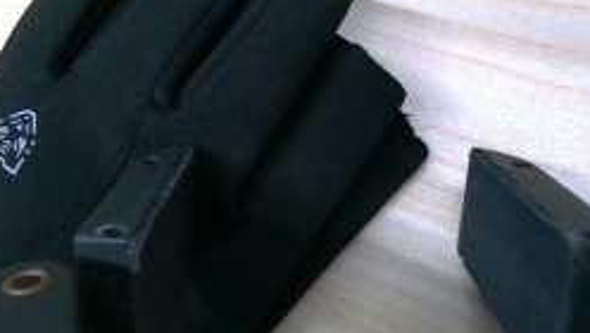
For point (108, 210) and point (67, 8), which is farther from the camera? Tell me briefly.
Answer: My answer is point (67, 8).
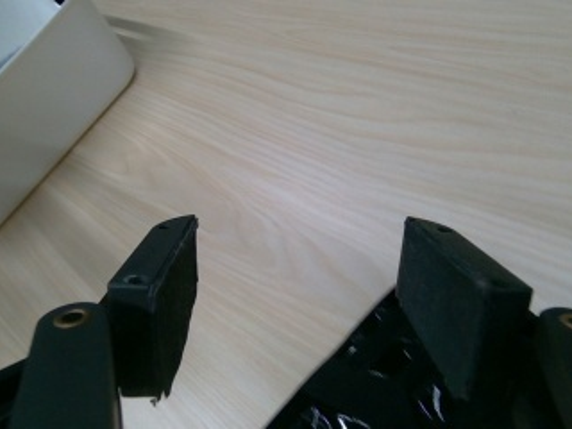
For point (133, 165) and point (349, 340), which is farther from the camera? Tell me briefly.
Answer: My answer is point (133, 165).
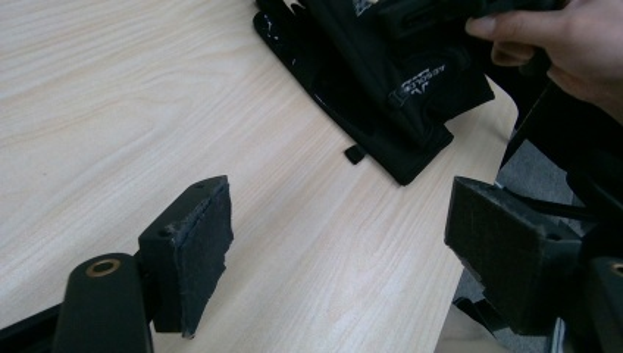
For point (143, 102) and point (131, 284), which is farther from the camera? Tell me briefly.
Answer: My answer is point (143, 102).
